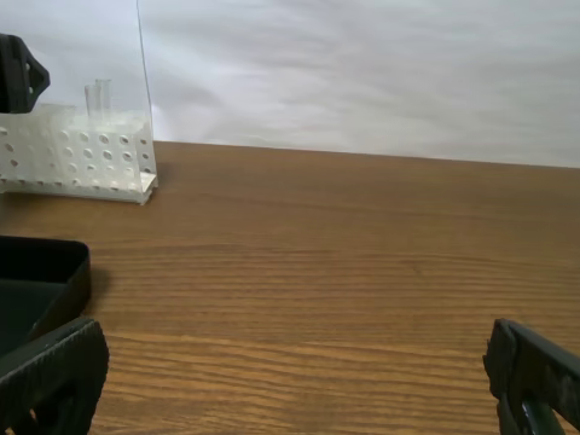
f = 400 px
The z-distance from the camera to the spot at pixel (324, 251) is 42 cm.
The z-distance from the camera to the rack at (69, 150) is 44 cm.
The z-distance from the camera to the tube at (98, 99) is 45 cm.
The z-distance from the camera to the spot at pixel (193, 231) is 43 cm.
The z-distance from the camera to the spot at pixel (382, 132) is 62 cm.
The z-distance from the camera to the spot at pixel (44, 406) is 8 cm.
